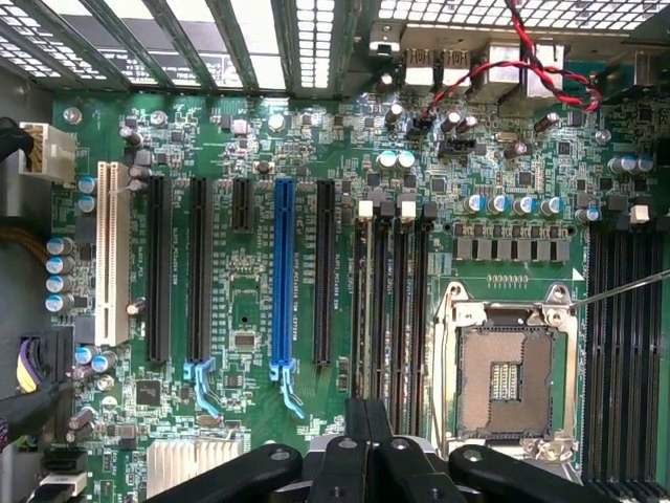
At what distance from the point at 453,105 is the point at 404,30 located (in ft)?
0.17

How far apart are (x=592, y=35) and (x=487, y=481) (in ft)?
0.63

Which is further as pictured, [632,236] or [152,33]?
[632,236]

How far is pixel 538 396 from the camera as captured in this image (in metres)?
0.22

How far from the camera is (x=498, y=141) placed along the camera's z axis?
0.707ft

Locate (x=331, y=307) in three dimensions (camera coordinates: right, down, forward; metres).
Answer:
(-0.001, 0.026, 0.211)

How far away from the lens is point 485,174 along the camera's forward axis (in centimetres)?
21.5

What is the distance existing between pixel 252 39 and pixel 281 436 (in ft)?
0.60

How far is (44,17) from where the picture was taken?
142mm

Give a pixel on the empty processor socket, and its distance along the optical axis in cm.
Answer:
[507,377], 21.6 cm

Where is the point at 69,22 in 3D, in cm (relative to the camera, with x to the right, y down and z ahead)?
(-9.6, -8.4, 14.7)

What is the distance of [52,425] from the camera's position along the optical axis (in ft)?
0.63

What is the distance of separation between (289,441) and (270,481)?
13.6 centimetres

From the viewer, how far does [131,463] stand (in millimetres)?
207

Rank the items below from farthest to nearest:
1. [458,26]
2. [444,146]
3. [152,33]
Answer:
[444,146], [458,26], [152,33]

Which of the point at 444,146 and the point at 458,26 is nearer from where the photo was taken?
the point at 458,26

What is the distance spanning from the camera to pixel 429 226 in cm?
20.1

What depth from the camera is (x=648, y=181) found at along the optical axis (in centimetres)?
22.0
